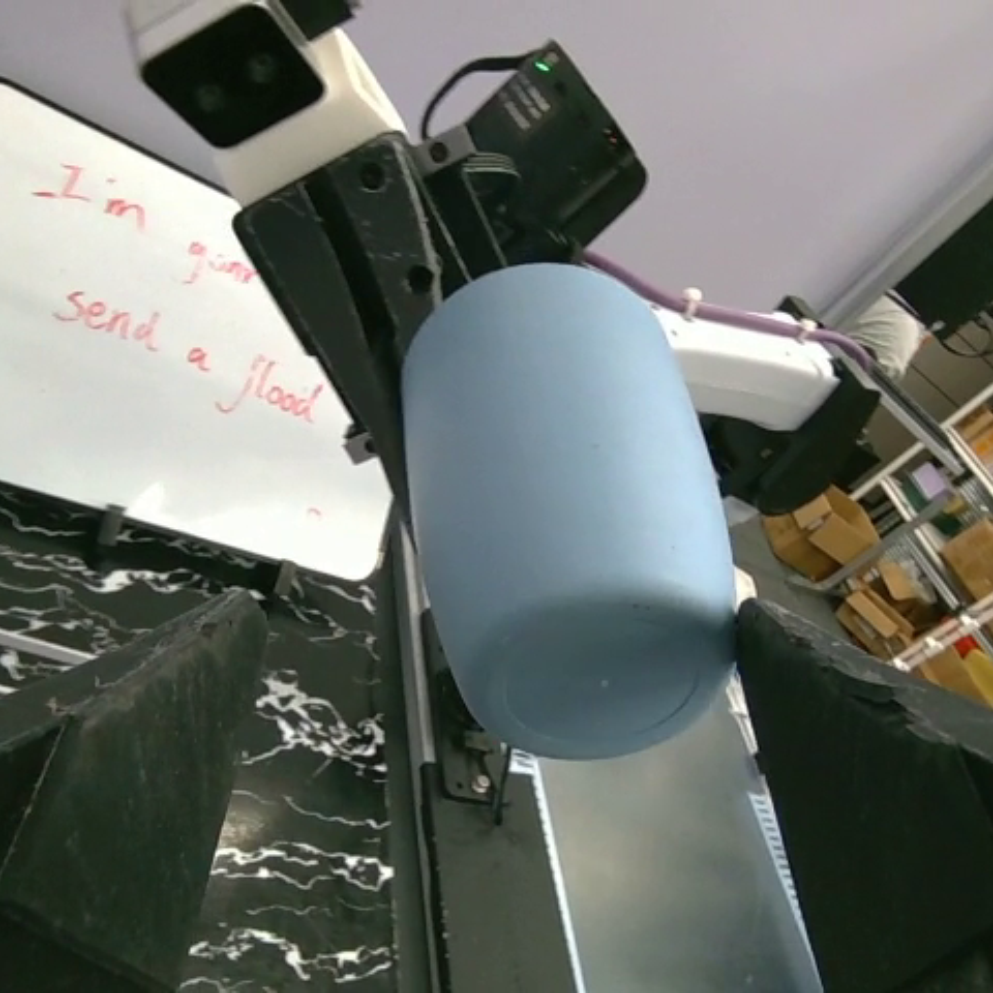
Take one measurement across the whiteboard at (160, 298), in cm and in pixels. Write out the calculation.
Real size ≈ 28.5 cm
Opposite edges: (99, 507), (196, 180)
Size in pixels = √((196 - 99)² + (507 - 180)²) = 341 px
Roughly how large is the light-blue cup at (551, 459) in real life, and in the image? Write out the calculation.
Real size ≈ 11.8 cm
Opposite edges: (504, 269), (625, 753)
Size in pixels = √((625 - 504)² + (753 - 269)²) = 499 px
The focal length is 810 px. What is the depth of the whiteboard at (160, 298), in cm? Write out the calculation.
Distance = focal length × real size / size in pixels = 810 × 28.5 / 341 = 67.7 cm
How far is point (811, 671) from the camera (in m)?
0.113
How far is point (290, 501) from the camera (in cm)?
70.4
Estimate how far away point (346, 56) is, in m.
0.240
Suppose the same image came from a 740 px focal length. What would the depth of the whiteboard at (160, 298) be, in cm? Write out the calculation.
Distance = focal length × real size / size in pixels = 740 × 28.5 / 341 = 61.8 cm
